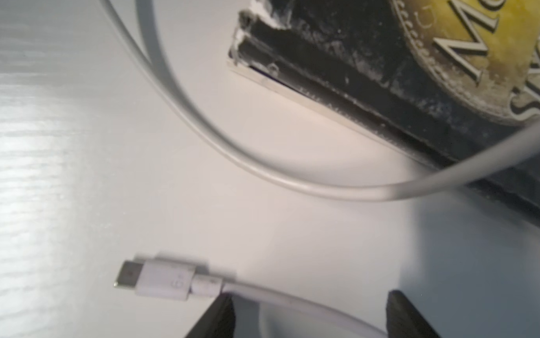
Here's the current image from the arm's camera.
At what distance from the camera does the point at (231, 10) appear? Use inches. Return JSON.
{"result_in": 4.5}
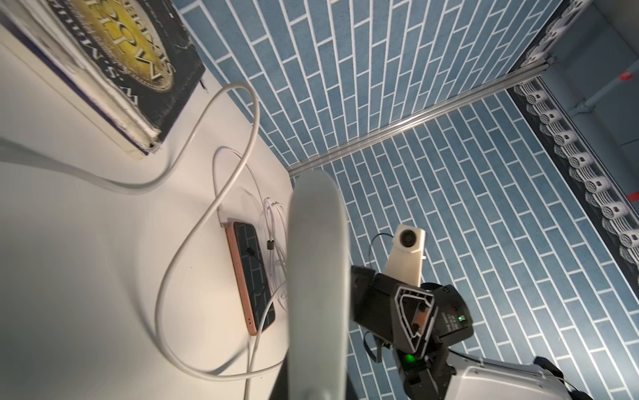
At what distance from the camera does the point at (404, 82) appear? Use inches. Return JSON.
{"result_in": 25.3}
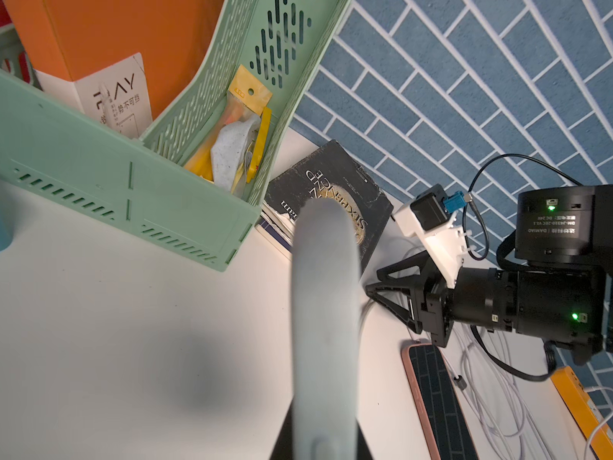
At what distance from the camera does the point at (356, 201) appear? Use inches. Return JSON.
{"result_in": 14.9}
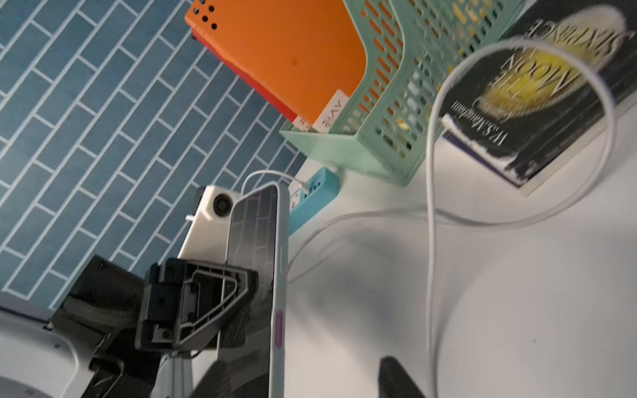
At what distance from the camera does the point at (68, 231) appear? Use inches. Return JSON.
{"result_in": 23.0}
